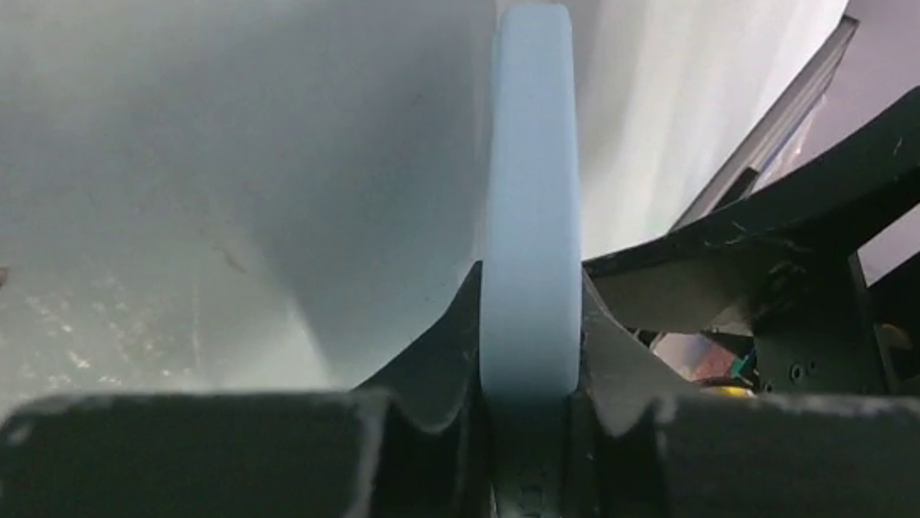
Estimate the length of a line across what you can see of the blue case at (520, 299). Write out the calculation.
Actual size: about 1.3 cm
Endpoints: (479, 298), (580, 302)
Size in the image = sqrt((580 - 479)^2 + (302 - 298)^2) = 101 px
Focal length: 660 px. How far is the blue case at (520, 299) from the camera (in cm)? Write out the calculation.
Depth = focal length * actual size / size in the image = 660 * 1.3 / 101 = 8.5 cm
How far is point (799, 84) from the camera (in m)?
0.551
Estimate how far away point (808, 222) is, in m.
0.164
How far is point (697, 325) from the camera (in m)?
0.205
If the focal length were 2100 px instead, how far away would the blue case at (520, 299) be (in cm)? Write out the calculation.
Depth = focal length * actual size / size in the image = 2100 * 1.3 / 101 = 27.0 cm
